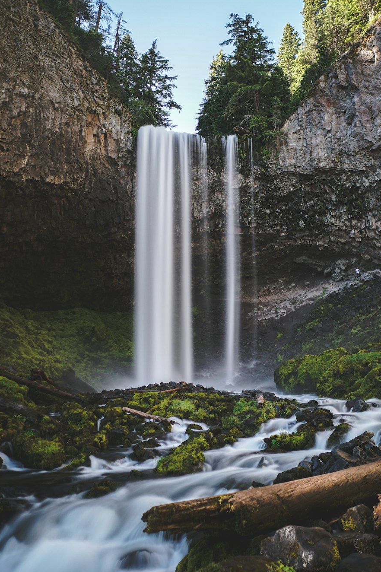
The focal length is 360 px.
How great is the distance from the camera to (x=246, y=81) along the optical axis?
22311 mm

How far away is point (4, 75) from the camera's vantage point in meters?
13.6

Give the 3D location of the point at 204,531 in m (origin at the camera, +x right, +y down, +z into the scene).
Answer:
(0.12, 2.20, 3.19)

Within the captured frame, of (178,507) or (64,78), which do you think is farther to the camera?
(64,78)

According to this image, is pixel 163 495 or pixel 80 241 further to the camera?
pixel 80 241

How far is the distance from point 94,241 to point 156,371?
745 centimetres

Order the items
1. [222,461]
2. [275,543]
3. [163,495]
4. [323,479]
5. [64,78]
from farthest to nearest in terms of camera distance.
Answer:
[64,78] > [222,461] > [163,495] > [323,479] > [275,543]

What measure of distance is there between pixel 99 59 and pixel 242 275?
577 inches

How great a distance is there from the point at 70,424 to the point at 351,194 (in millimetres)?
17449

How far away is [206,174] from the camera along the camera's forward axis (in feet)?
63.7

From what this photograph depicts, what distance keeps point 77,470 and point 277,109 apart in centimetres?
1990

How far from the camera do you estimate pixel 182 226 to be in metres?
20.2

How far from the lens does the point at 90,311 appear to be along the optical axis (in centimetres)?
1981

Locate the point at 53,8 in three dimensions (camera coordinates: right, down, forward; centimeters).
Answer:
(-717, -1458, 1865)

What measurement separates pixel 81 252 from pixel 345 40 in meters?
19.5

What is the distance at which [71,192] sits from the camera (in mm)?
16433

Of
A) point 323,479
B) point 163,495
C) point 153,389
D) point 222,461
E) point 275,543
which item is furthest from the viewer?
point 153,389

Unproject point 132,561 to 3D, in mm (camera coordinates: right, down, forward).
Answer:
(-601, 2879, 3729)

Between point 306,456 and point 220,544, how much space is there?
317cm

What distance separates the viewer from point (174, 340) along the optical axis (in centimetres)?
2106

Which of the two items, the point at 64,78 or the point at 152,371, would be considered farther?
the point at 152,371

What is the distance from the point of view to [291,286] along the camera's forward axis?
849 inches

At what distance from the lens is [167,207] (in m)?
19.5
